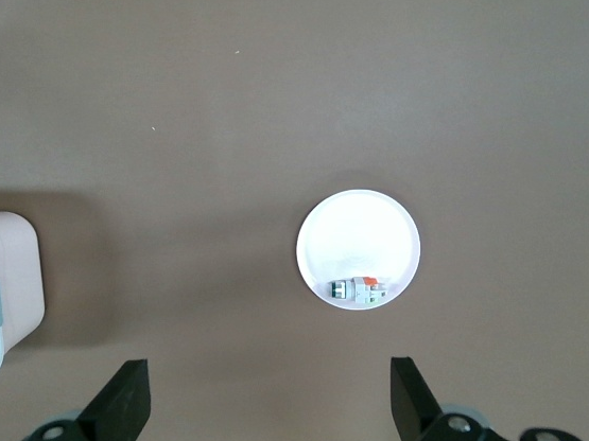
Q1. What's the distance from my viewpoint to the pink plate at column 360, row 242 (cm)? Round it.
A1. 63

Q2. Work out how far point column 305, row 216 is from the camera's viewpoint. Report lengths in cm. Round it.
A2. 63

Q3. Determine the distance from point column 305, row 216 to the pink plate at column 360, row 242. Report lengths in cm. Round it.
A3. 9

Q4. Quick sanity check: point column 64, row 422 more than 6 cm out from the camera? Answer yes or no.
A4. Yes.

